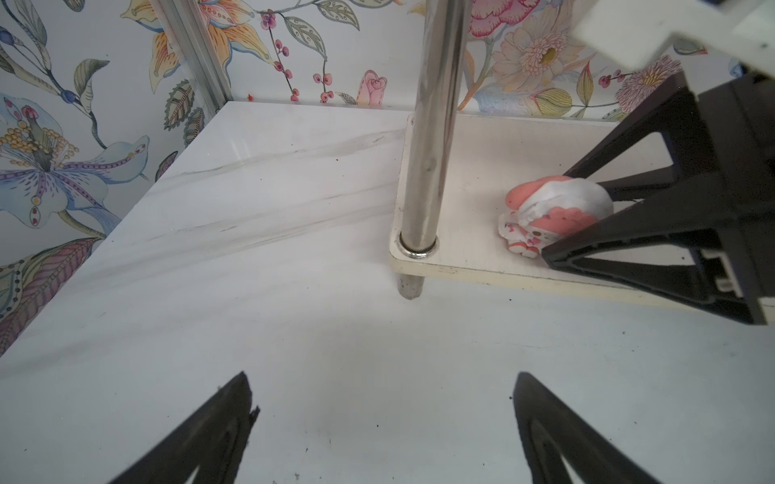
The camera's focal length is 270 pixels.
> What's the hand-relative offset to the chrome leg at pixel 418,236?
0.9 inches to the right, 0.2 inches up, 4.0 inches forward
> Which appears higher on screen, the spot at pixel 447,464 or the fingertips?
The fingertips
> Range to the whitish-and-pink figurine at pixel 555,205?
Approximately 6.2 inches
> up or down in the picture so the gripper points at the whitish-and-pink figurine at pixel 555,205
Up
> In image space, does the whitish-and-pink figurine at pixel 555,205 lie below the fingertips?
No
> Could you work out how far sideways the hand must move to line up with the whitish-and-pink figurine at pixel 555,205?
3.9 inches to the right
